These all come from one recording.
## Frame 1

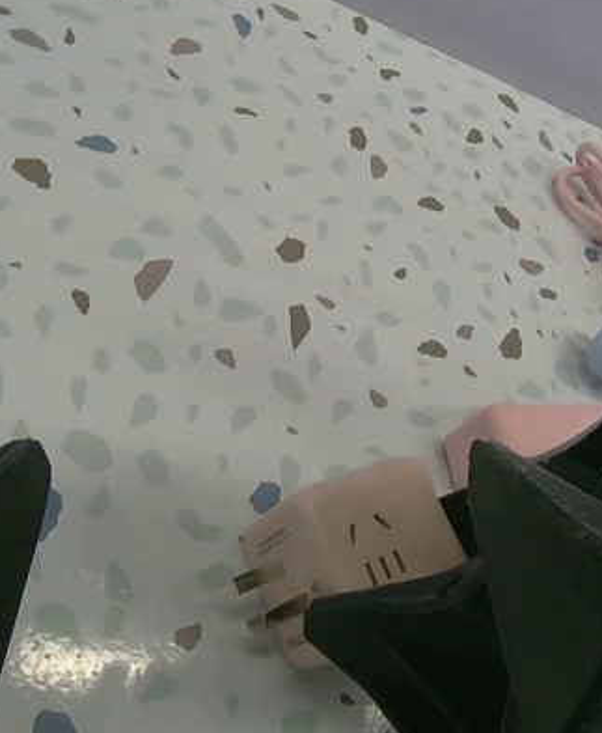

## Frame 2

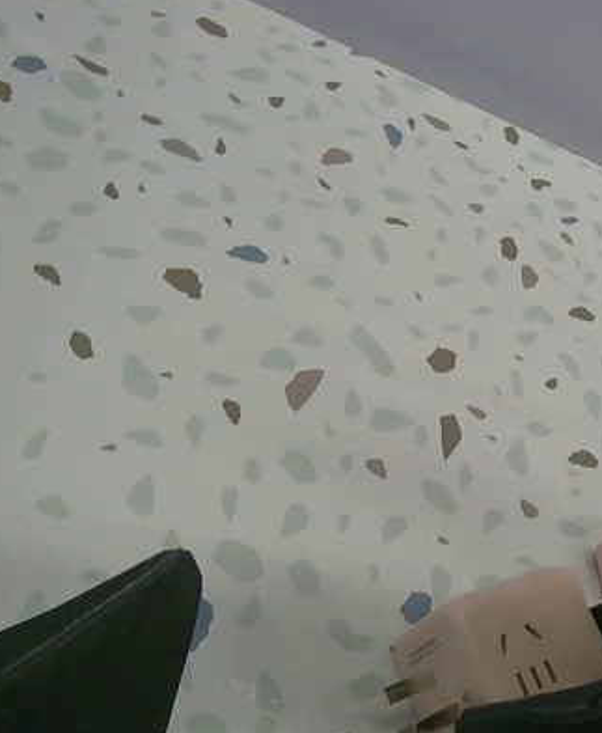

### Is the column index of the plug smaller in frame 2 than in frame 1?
No

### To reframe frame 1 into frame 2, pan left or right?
Left

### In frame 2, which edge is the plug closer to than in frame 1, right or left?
Right

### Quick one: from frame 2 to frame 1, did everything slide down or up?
Up

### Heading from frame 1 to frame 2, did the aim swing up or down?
Up

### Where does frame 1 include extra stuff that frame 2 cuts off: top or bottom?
Bottom

